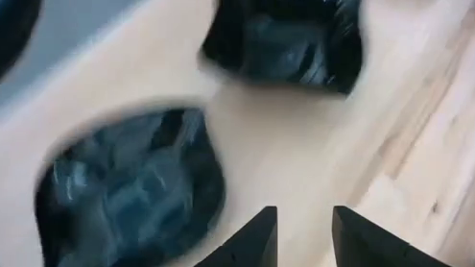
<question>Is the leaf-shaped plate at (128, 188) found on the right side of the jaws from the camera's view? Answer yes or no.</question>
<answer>no</answer>
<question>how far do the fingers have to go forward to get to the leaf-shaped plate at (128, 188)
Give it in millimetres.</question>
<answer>41 mm</answer>
